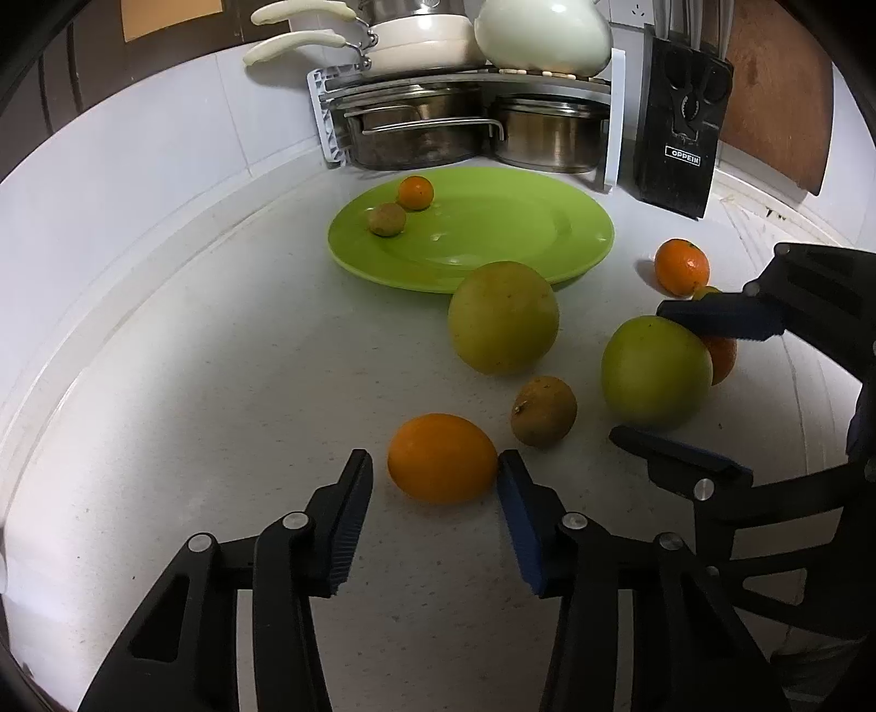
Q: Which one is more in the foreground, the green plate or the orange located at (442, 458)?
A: orange
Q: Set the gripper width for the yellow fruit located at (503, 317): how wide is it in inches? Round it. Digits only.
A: 2
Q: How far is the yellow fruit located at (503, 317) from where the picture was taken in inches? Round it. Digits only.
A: 5
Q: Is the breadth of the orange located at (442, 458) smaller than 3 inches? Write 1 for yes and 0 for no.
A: 1
